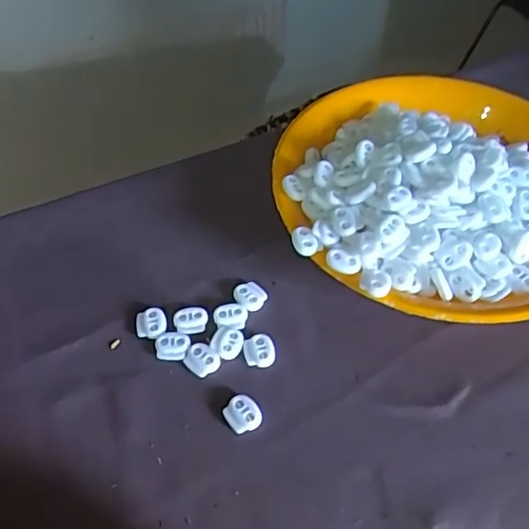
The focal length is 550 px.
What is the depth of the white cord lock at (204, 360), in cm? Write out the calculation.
Edges: (189, 348), (215, 372)
Physical size ≈ 2.3 cm
Size in pixels = √((215 − 189)² + (372 − 348)²) = 35 px
Distance = focal length × physical size / size in pixels = 550 × 2.3 / 35 = 36.1 cm
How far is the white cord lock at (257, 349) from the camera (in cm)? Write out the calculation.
Edges: (259, 333), (259, 368)
Physical size ≈ 2.2 cm
Size in pixels = 368 − 333 = 35 px
Distance = focal length × physical size / size in pixels = 550 × 2.2 / 35 = 34.6 cm
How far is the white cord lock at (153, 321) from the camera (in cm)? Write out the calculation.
Edges: (151, 307), (151, 339)
Physical size ≈ 2.1 cm
Size in pixels = 339 − 307 = 32 px
Distance = focal length × physical size / size in pixels = 550 × 2.1 / 32 = 36.1 cm
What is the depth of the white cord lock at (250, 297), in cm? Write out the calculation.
Edges: (236, 286), (262, 306)
Physical size ≈ 2.3 cm
Size in pixels = √((262 − 236)² + (306 − 286)²) = 33 px
Distance = focal length × physical size / size in pixels = 550 × 2.3 / 33 = 38.3 cm
